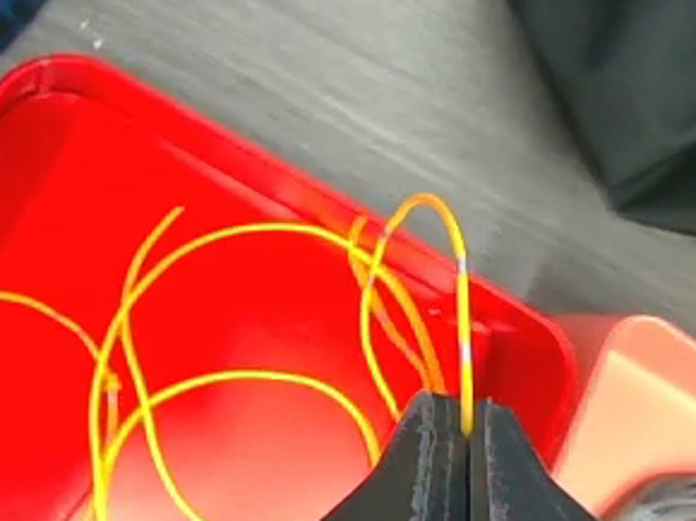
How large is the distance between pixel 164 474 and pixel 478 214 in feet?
0.461

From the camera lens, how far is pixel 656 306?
369 mm

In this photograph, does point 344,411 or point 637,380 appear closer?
point 344,411

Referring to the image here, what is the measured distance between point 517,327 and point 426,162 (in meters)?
0.070

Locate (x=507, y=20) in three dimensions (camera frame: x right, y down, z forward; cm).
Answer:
(6.0, -8.9, 34.9)

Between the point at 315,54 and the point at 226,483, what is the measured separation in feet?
0.479

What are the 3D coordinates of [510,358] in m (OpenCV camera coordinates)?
(0.057, 0.035, 0.327)

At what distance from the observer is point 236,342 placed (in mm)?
314

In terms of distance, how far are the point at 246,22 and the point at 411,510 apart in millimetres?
251

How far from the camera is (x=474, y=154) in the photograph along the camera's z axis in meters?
0.345

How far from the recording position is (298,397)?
0.321 meters

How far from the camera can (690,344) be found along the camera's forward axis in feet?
0.991

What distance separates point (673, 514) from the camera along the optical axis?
1.178 ft

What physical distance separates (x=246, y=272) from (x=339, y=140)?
56mm

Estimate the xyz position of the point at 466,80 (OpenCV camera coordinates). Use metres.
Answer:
(0.044, -0.065, 0.344)

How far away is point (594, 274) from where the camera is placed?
0.360 metres

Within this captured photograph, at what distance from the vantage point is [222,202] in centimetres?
31.4

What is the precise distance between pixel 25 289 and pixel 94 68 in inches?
3.12

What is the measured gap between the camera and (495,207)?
347 millimetres

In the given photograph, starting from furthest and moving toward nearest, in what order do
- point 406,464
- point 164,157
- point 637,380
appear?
point 637,380, point 164,157, point 406,464

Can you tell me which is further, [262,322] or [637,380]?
[637,380]

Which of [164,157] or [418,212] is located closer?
[164,157]

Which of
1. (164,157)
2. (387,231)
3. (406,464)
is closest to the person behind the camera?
(406,464)
